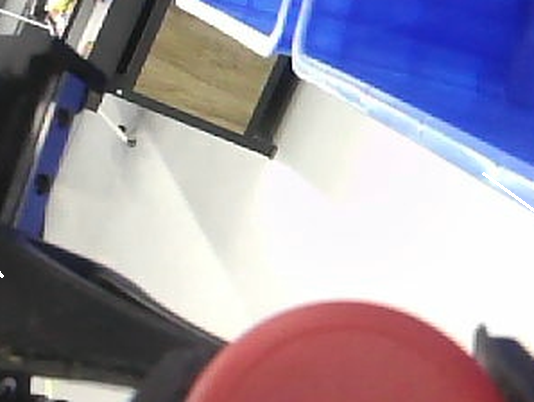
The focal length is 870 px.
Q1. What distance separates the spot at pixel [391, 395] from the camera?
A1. Roughly 3.7 inches.

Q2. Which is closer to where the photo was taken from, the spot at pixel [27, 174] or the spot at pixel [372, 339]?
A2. The nearer one is the spot at pixel [372, 339].

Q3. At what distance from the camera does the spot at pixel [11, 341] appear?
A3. 6.3 inches, roughly.

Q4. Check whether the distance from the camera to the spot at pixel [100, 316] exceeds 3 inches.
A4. yes

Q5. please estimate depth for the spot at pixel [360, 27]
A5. I'd estimate 22.5 inches.

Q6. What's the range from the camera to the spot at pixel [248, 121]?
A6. 100.4 inches, roughly.

